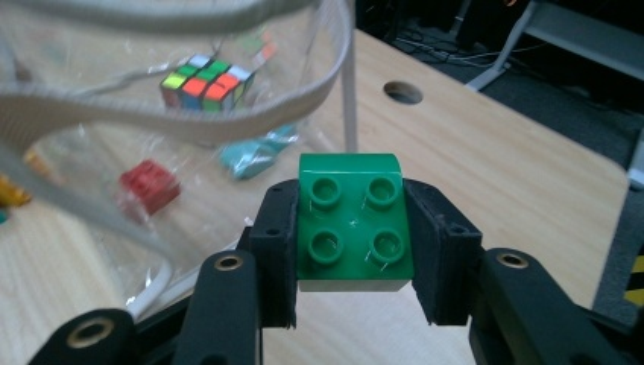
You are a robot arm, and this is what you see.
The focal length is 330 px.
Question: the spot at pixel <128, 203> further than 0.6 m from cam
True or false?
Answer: false

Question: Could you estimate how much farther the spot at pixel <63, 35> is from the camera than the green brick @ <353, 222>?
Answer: about 0.301 m

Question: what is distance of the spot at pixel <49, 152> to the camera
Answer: about 0.276 m

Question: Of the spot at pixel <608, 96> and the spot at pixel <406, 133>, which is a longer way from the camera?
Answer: the spot at pixel <608, 96>

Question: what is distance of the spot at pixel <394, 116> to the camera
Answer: about 0.375 m

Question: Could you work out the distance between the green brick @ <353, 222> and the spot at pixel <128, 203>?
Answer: about 0.228 m

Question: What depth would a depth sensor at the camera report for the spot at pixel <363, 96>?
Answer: about 0.392 m

